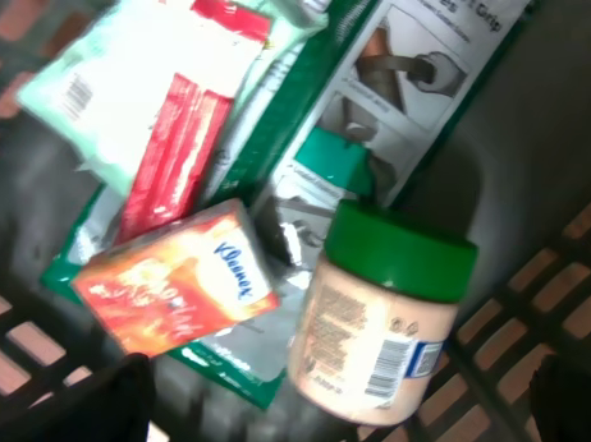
In the approach direction, what's the distance between the fingertips and the barcode at <392, 362>? Use mm. Tell me briefly.

Estimated 51 millimetres.

The barcode at <392, 362>, relative to the gripper: left side or right side? Tell me briefly.

Right, no doubt.

